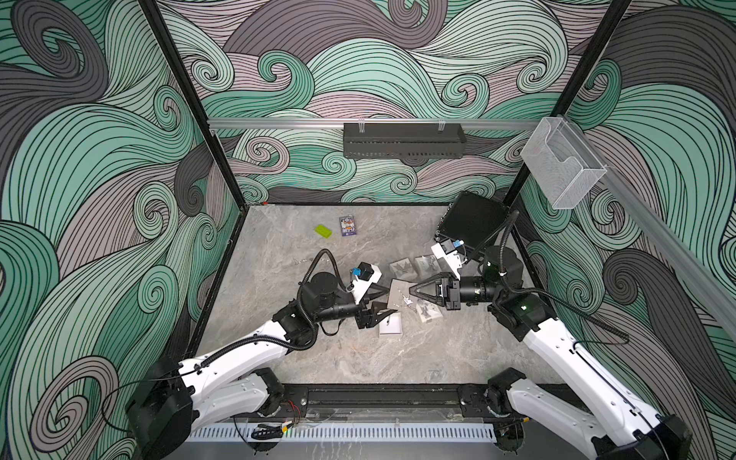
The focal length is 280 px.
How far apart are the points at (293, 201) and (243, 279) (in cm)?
42.3
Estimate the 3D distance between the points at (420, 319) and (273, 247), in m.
0.613
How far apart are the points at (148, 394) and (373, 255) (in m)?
0.758
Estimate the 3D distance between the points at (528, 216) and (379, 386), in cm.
87.0
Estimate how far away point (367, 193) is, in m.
1.240
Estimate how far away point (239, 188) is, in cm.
121.8
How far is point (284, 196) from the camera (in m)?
1.236
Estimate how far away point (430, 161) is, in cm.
112.1
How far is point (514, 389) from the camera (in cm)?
62.5
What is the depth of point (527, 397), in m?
0.592
